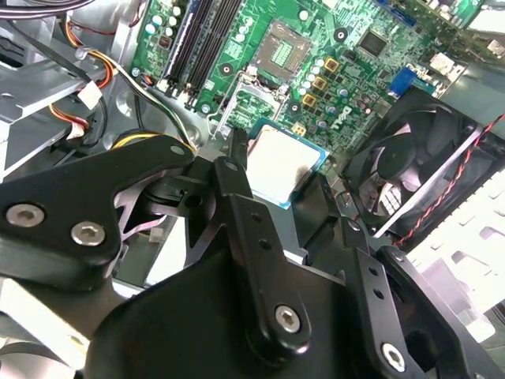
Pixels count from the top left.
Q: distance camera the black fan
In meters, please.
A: 0.212 metres
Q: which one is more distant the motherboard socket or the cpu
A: the motherboard socket
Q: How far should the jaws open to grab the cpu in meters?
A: 0.032 metres
